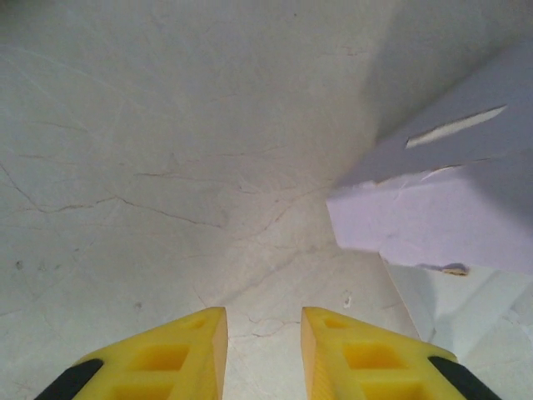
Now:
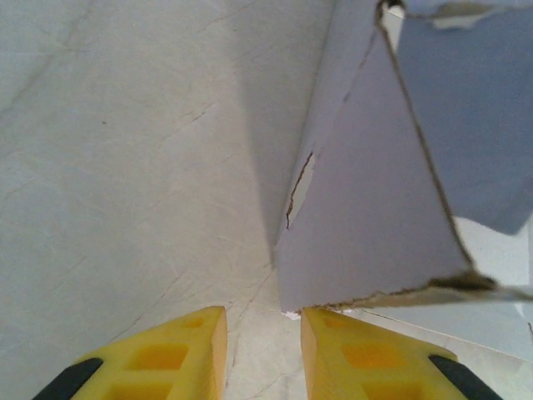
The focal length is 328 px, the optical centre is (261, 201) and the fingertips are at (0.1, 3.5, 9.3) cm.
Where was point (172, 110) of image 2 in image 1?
[340, 38]
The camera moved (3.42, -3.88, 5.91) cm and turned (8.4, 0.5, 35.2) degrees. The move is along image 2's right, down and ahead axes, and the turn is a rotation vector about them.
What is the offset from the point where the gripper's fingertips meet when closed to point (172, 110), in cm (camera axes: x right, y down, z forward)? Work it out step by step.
In image 1: (340, 38)
Lens distortion: small
With the camera's turn undone = (340, 38) rotated by (-8.4, -0.5, -35.2) degrees = (245, 78)
Shift in x = 245 − 172 = 73 px
Pixels from centre = 245 − 261 = -16 px
Depth = (focal length × move right − pixels from centre × move ahead) / shift = (328 × 3.42 − (-16) × 5.91) / 73 = (1121.76 − (-94.56)) / 73 = 1216.32 / 73 = 16.7 cm
Right of the camera = (x − centre x) × depth / focal length = (172 − 261) × 16.7 / 328 = -4.5 cm
Down from the camera = (y − centre y) × depth / focal length = (110 − 201) × 16.7 / 328 = -4.6 cm
Offset = (right, down, depth) − fingertips = (-4.5, -4.6, 16.7) − (0.1, 3.5, 9.3) = (-4.6, -8.1, 7.4) cm
Between the fingers? no
